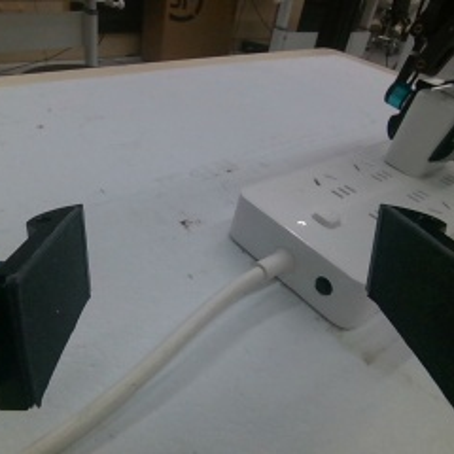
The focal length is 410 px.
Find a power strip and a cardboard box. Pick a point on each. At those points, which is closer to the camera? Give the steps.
Power strip: pixel (305, 212), depth ≈ 21.2 cm
Cardboard box: pixel (188, 25), depth ≈ 249.7 cm
Comparison: 21.2 < 249.7
Closer to the camera: power strip
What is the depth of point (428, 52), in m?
0.263
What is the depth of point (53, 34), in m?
1.704
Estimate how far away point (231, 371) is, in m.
0.167
